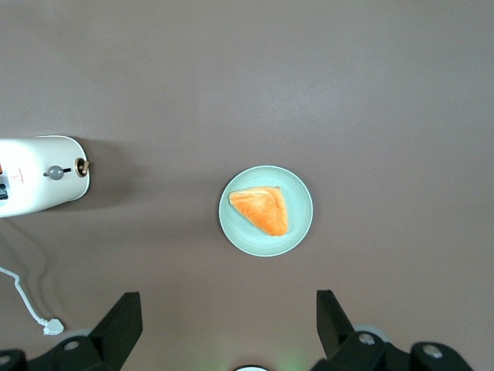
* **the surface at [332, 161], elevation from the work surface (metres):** 0.000
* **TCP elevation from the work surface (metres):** 0.493
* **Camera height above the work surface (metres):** 0.637
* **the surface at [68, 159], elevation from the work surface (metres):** 0.074
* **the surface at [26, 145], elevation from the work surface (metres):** 0.150
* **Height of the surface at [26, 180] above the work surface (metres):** 0.162
